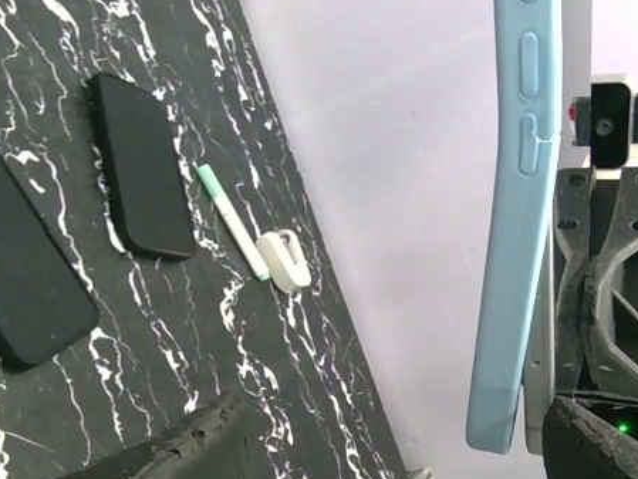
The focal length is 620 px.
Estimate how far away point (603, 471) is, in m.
0.10
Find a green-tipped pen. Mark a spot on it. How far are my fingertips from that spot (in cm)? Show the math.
Where the fingertips would meet: at (394, 406), depth ~ 14.9 cm
Green-tipped pen: at (240, 233), depth ~ 59.8 cm
Forward = object depth - fingertip depth = 59.8 - 14.9 = 44.9 cm
Right of the fingertips ~ -15.6 cm
Down from the fingertips ~ -11.4 cm
Total distance = sqrt(forward**2 + right**2 + down**2) = sqrt(44.9**2 + (-15.6)**2 + (-11.4)**2) = 48.9 cm
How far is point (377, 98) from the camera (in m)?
0.77
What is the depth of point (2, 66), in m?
0.41
